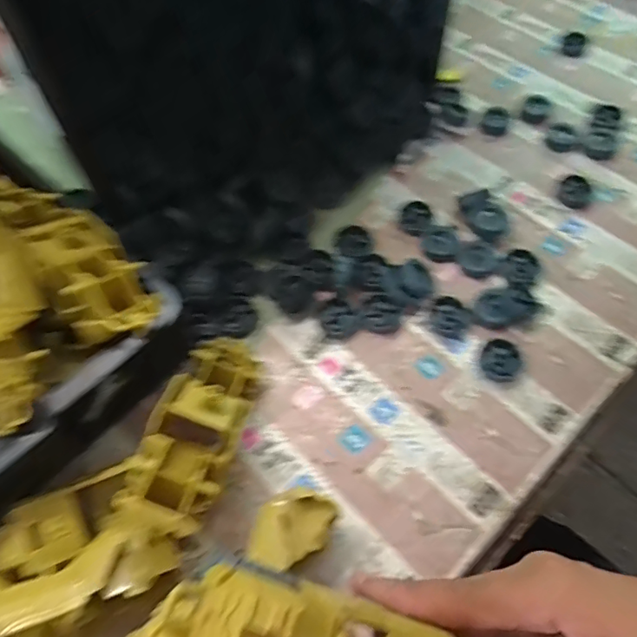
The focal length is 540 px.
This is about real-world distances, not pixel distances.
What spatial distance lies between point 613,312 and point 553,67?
1.097ft

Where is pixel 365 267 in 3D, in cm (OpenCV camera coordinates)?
(4.7, -5.0, 53.2)

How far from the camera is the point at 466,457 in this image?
43.7cm

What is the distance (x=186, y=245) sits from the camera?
506mm

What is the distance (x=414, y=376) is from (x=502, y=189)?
0.229m

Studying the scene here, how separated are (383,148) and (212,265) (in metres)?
0.235

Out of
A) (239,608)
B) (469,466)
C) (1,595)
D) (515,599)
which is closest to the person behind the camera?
(239,608)

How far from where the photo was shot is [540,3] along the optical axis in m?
0.709

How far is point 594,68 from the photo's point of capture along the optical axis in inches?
24.62

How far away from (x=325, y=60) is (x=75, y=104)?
0.245m

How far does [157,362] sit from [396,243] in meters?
0.261

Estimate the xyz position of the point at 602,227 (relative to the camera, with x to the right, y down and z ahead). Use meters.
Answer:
(0.279, -0.089, 0.529)

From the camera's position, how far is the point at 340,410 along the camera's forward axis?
46.1cm

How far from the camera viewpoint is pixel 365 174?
23.09 inches

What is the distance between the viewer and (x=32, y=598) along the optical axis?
0.325 meters

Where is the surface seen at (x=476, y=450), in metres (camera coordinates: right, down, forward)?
(0.129, 0.108, 0.441)

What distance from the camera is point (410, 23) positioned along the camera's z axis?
1.830 feet

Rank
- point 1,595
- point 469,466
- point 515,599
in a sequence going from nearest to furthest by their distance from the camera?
point 515,599 < point 1,595 < point 469,466

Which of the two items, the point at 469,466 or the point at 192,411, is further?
the point at 469,466

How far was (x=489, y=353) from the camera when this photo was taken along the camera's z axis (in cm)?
47.2

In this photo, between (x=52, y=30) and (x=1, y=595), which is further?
(x=52, y=30)

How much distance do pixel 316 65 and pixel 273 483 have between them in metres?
0.407
